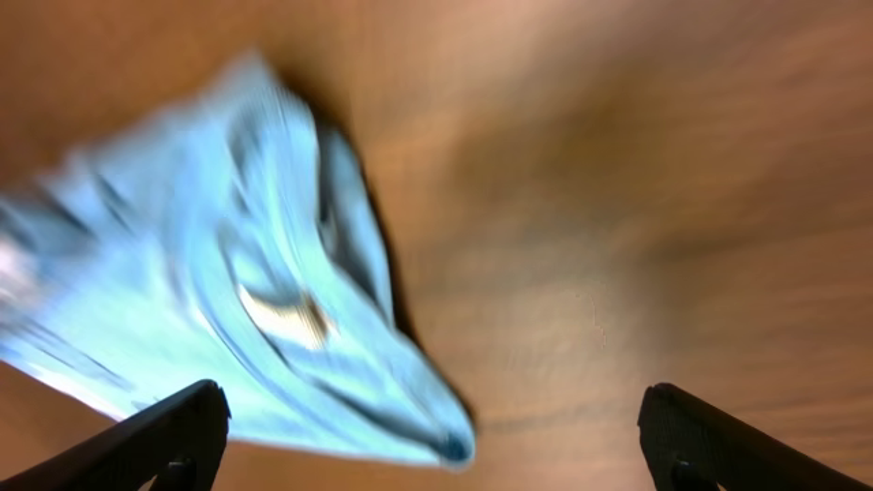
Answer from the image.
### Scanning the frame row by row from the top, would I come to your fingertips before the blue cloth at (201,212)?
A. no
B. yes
A

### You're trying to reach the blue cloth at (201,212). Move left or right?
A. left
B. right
A

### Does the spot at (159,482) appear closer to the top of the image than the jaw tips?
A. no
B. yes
A

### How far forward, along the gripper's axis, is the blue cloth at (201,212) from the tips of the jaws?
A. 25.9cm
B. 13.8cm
B

